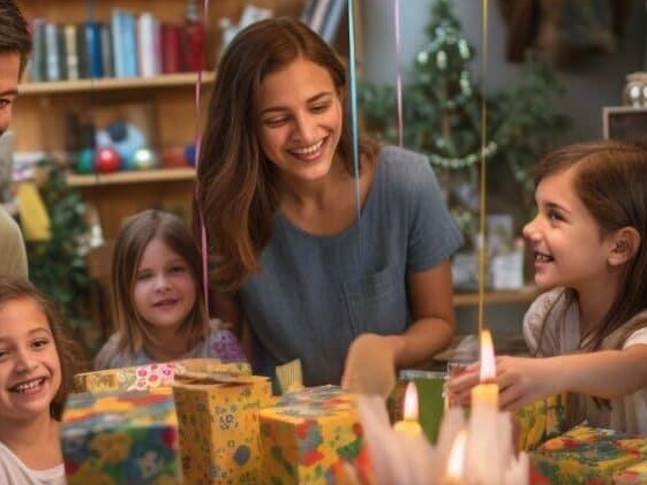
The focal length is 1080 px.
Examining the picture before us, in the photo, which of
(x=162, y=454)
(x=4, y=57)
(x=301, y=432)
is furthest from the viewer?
(x=4, y=57)

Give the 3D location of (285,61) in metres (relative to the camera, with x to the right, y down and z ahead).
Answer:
(-0.08, -0.35, 2.14)

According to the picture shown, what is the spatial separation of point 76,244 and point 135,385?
3.24 m

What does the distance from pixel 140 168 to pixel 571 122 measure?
2.02 metres

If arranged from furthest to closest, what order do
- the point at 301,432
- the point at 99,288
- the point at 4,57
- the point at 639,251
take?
the point at 99,288, the point at 639,251, the point at 4,57, the point at 301,432

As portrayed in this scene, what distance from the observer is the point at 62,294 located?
4.62m

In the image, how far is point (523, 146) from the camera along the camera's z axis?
16.5ft

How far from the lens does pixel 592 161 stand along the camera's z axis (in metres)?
2.10

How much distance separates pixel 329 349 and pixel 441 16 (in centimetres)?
300

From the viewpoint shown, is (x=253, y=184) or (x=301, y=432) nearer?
(x=301, y=432)

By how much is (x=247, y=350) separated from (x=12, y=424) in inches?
30.1

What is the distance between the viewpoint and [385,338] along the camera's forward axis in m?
2.20

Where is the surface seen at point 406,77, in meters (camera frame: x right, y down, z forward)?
(0.40, -0.79, 5.30)

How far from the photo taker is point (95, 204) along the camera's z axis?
16.7ft

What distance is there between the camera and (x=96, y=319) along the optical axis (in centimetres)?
477

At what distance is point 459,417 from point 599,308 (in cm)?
110

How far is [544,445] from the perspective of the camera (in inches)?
57.3

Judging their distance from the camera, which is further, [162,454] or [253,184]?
[253,184]

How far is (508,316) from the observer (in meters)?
5.40

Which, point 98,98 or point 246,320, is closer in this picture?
point 246,320

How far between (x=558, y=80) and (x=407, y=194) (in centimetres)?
307

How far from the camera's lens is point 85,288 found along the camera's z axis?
475 centimetres

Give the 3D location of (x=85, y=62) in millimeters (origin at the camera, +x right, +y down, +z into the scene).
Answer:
(-1084, -819, 4935)
